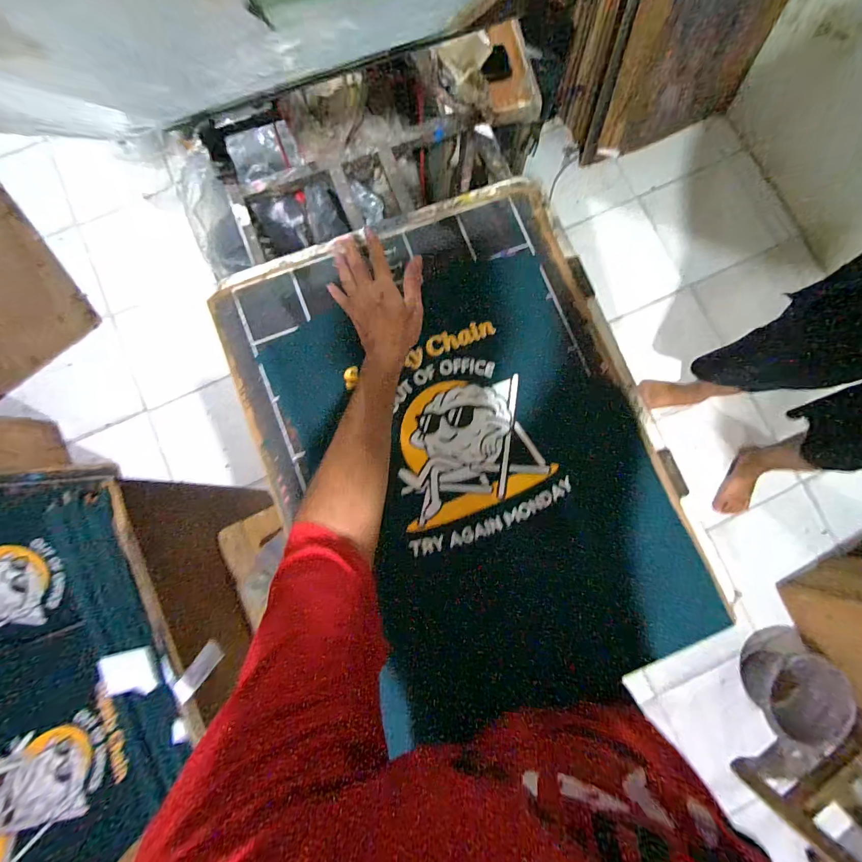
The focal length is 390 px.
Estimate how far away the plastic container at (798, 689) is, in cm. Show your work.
Edge pixels: (756, 631), (839, 744)
Physical size ≈ 42.7 cm
Size in the image = √((839 - 756)² + (744 - 631)²) = 140 px
Depth = focal length · physical size / size in the image = 390 · 42.7 / 140 = 119.0 cm
